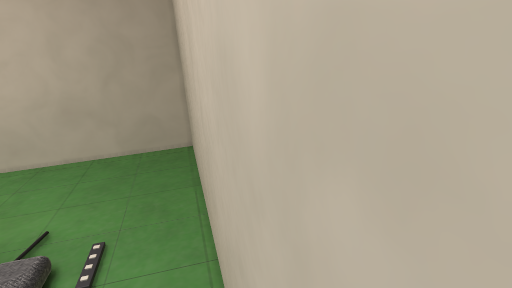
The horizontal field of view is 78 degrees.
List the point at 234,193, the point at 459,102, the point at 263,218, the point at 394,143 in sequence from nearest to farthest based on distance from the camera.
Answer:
the point at 459,102, the point at 394,143, the point at 263,218, the point at 234,193

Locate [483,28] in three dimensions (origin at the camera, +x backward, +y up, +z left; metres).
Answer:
(-0.075, 0.027, -0.053)

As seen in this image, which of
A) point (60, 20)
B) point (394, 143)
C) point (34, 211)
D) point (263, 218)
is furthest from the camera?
point (60, 20)

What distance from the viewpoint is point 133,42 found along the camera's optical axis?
2.918 m

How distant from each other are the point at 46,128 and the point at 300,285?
10.926 feet

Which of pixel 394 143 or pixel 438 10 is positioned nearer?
pixel 438 10

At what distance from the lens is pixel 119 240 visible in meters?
1.710

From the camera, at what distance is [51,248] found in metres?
1.686

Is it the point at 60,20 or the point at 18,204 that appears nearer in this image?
the point at 18,204

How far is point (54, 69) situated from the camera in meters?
2.821

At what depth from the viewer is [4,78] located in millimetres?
2747

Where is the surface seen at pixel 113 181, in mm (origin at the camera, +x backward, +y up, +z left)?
(-2528, -297, 1130)

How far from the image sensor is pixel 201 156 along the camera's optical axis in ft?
5.437

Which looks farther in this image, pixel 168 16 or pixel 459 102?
pixel 168 16

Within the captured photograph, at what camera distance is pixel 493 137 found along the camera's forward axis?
7.6 centimetres

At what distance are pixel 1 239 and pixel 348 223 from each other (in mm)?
2285

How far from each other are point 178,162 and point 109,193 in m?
0.678

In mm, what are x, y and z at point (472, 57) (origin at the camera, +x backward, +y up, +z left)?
(-79, 21, -53)

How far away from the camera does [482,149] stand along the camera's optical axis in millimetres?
80

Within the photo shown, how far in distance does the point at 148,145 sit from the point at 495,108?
3324 millimetres

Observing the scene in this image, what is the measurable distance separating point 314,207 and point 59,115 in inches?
130.21

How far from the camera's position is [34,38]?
2.723 m

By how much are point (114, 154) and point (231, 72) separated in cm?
305.3
